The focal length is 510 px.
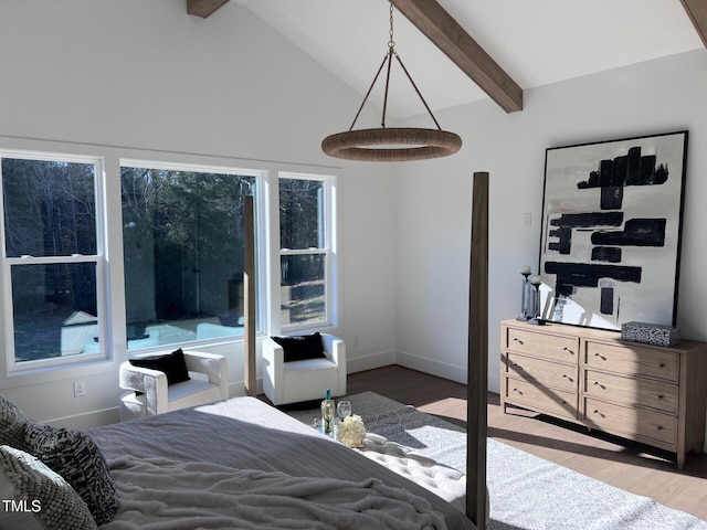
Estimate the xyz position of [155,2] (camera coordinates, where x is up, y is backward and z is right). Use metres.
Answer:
(2.15, -4.21, -1.62)

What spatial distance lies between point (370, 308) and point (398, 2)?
323 cm

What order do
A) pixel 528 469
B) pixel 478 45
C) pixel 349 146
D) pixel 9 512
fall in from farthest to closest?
pixel 478 45, pixel 528 469, pixel 349 146, pixel 9 512

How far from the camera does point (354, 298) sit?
5.72 meters

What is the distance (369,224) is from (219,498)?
425 centimetres

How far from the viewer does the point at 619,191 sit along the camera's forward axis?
3.97m

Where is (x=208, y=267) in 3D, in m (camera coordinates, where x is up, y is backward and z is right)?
(-0.03, -4.79, -1.35)

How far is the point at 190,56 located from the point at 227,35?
44 cm

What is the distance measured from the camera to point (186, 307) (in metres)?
4.67

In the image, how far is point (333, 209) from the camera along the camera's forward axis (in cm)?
556

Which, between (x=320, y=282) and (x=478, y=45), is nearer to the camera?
(x=478, y=45)

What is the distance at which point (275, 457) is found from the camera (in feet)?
7.45

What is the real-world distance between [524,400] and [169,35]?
13.9 ft

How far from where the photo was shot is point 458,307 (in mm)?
5324

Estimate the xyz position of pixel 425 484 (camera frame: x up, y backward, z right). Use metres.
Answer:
(-0.98, -2.29, 0.32)

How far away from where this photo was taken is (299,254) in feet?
17.6

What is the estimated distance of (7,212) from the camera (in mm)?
3742

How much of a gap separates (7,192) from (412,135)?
3.11 meters

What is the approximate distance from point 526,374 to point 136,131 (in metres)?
3.75

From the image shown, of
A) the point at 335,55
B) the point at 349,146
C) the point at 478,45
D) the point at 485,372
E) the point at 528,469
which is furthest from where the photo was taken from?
the point at 335,55

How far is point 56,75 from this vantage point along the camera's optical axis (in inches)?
148

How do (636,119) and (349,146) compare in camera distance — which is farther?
(636,119)

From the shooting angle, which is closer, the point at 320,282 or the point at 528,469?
the point at 528,469
